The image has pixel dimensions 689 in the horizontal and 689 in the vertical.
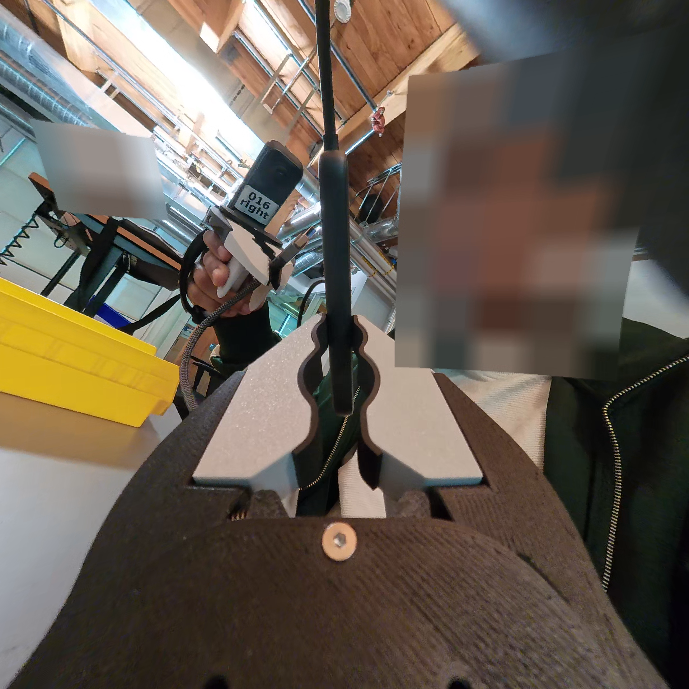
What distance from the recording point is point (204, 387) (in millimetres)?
2122

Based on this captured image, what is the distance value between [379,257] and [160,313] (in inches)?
84.55

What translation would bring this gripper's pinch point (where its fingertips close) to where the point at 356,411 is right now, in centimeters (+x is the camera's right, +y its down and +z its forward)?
(1.7, 11.0, 26.2)

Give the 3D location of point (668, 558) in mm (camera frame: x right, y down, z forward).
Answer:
(215, 142, 192)

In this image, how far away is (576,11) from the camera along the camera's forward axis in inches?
3.20

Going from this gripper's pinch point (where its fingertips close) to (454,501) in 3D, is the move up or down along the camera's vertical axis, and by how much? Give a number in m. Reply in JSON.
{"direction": "down", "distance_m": 0.047}

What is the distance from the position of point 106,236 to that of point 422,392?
6.097ft

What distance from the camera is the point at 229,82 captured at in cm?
226.4

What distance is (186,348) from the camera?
0.696 ft

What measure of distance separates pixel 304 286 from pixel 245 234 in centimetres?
484.3

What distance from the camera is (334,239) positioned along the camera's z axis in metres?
0.114

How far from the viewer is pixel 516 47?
0.087 meters

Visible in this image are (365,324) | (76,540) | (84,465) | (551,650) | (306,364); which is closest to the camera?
(551,650)

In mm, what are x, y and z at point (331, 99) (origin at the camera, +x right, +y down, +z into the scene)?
(-5, -89, 105)

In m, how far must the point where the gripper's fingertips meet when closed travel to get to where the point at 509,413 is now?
0.257

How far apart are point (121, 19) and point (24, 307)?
3.004 m

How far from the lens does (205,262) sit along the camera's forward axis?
10.85 inches

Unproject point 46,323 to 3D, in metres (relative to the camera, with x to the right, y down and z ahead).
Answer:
(-0.344, -0.025, 0.333)

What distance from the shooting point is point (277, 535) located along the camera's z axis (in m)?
0.051

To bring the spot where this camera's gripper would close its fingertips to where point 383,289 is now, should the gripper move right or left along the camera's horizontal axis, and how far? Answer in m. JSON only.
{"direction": "right", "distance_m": 0.472}

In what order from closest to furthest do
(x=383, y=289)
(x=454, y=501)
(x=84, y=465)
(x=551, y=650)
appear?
(x=551, y=650)
(x=454, y=501)
(x=84, y=465)
(x=383, y=289)

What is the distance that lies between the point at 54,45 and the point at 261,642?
6.572m

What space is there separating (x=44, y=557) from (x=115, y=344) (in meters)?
0.277

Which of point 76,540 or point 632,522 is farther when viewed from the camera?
point 632,522

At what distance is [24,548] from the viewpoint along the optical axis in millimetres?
162

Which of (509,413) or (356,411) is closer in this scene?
(509,413)

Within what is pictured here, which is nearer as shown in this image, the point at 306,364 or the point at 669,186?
the point at 669,186
